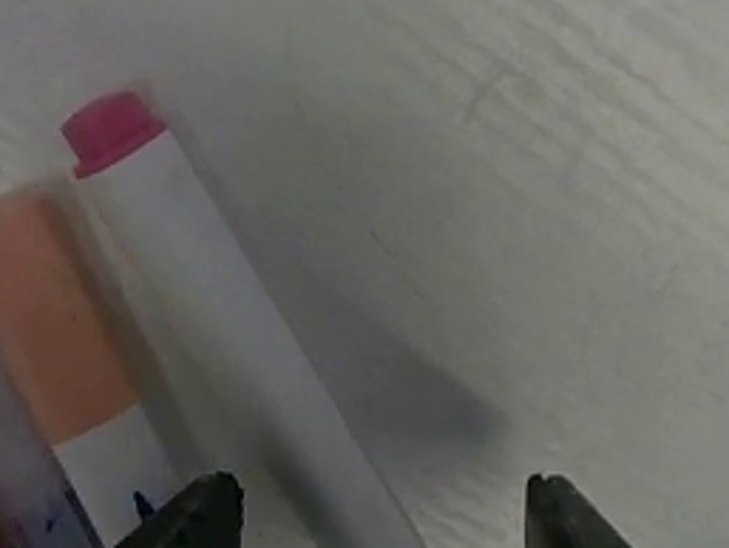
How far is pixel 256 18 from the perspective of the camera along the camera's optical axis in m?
0.14

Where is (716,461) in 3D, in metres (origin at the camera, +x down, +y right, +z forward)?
(0.028, 0.053, 0.163)

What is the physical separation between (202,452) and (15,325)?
0.03 metres

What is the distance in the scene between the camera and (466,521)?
16.3cm

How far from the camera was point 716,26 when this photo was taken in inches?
5.74

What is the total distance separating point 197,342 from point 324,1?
49 mm

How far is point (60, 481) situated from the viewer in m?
0.15

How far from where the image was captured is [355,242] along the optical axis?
0.15m

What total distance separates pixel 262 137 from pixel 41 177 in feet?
0.09

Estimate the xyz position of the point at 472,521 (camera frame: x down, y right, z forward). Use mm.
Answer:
(37, 16, 163)

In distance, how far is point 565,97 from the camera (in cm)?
14.7

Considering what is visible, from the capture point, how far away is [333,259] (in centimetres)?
15.2

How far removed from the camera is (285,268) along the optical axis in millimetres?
152

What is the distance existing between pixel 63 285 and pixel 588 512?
0.237ft

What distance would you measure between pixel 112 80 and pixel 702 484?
102mm

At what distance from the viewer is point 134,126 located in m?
0.14

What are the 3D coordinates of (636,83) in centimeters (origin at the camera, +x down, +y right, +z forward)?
(-2.6, 3.7, 14.7)

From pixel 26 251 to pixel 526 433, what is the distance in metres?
0.07
